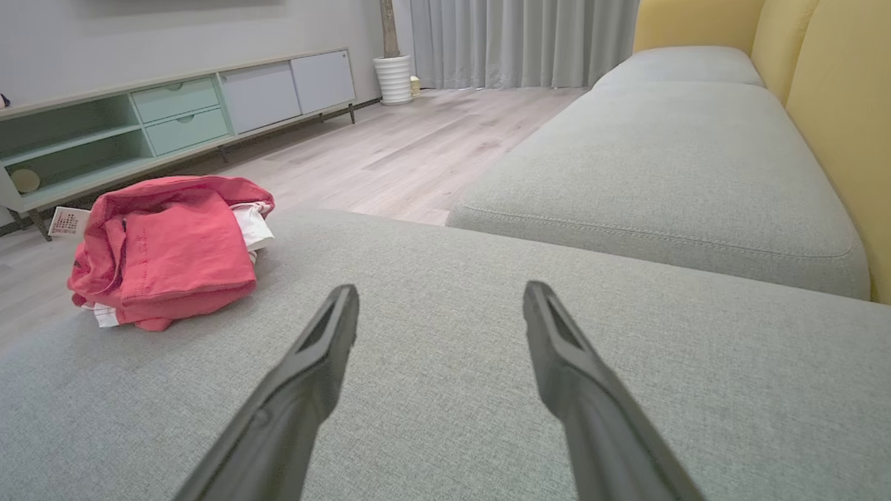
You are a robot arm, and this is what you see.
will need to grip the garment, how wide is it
That'd be about 0.153 m.

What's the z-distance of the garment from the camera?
0.369 m, roughly.

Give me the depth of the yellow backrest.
0.544 m, roughly.

